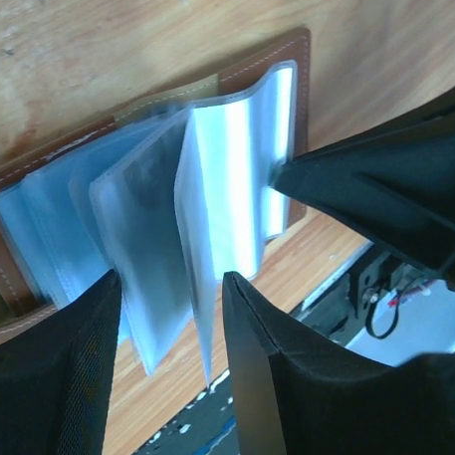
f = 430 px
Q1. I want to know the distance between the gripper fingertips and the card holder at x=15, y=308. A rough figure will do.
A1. ~2 inches.

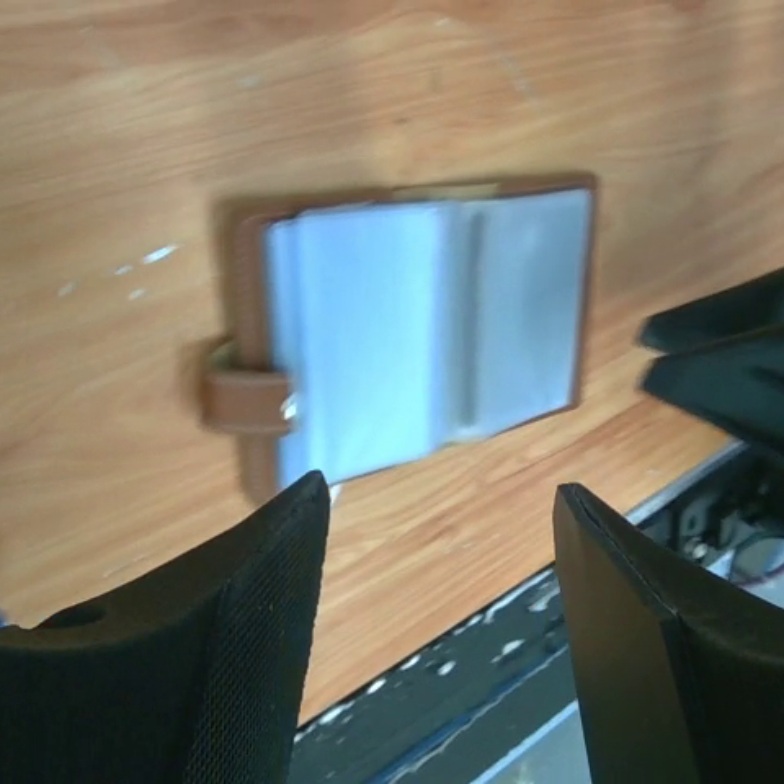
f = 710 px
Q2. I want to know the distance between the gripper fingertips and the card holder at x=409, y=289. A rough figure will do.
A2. ~4 inches.

